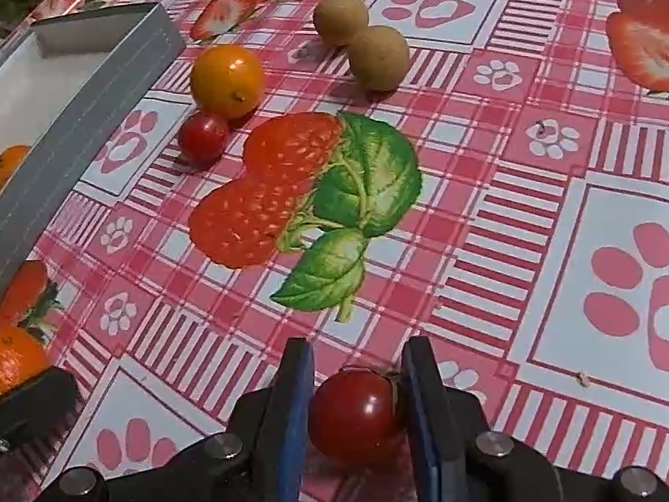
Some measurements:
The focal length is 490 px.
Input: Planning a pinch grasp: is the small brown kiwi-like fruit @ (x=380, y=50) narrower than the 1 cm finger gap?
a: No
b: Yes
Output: a
